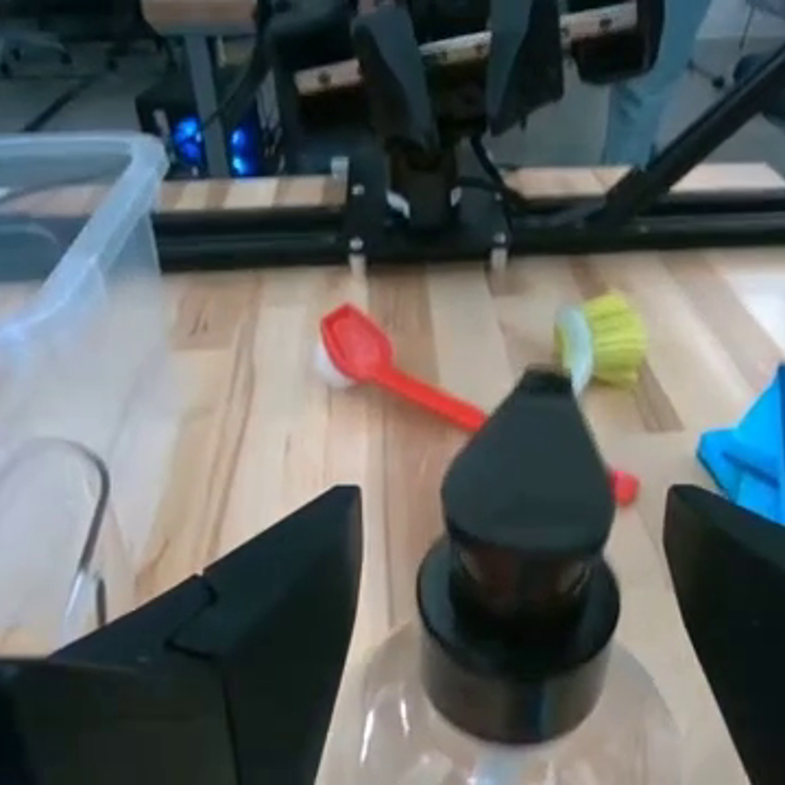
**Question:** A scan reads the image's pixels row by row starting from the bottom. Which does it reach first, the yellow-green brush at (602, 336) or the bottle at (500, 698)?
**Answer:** The bottle.

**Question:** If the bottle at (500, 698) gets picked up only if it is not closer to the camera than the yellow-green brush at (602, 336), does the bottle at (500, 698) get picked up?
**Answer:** No.

